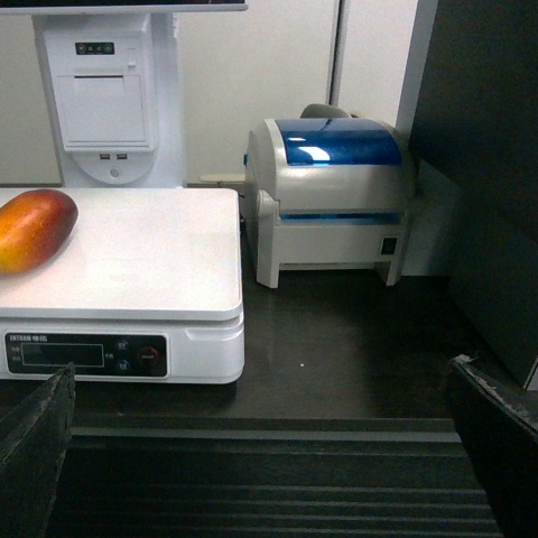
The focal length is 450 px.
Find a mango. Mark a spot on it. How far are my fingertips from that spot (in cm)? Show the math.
Where the fingertips would meet: at (253, 381), depth ≈ 10.1 cm
Mango: at (20, 232), depth ≈ 37.6 cm
Ahead = object depth - fingertip depth = 37.6 - 10.1 = 27.5 cm
Right of the fingertips ≈ -17.0 cm
Down from the fingertips ≈ -6.1 cm
Distance = sqrt(ahead^2 + right^2 + down^2) = sqrt(27.5^2 + (-17.0)^2 + (-6.1)^2) = 32.9 cm
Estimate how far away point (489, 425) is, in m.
0.082
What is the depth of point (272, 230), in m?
0.503
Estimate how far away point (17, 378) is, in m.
0.376
